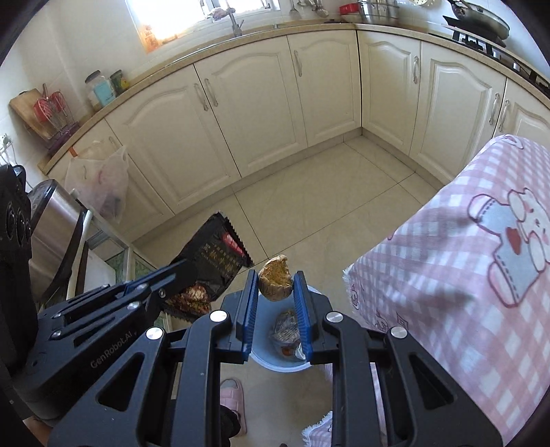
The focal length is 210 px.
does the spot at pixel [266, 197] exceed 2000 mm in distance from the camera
no
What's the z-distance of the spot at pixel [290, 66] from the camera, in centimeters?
79.3
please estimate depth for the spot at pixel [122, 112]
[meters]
0.617
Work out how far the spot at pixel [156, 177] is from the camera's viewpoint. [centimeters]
91.0
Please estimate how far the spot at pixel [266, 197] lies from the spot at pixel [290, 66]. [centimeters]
69.8
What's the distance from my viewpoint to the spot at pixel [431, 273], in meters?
0.133
